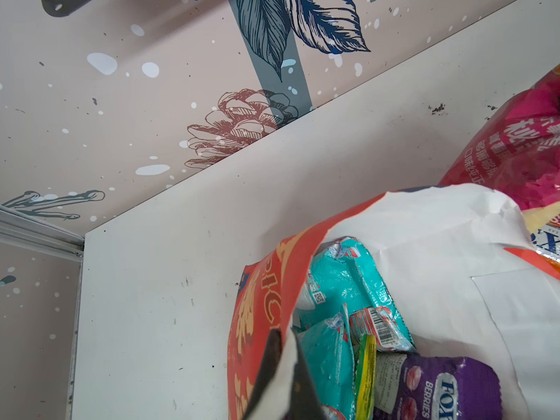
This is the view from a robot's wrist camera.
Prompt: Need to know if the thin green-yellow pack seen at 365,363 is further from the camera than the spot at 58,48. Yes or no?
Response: No.

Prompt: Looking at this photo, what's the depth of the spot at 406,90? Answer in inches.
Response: Approximately 18.1 in.

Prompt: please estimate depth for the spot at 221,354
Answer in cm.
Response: Approximately 36.5 cm.

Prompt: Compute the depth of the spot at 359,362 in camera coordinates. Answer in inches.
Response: Approximately 7.5 in.

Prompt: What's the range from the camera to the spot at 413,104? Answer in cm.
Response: Approximately 44.4 cm.

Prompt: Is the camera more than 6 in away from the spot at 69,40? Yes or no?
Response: Yes.

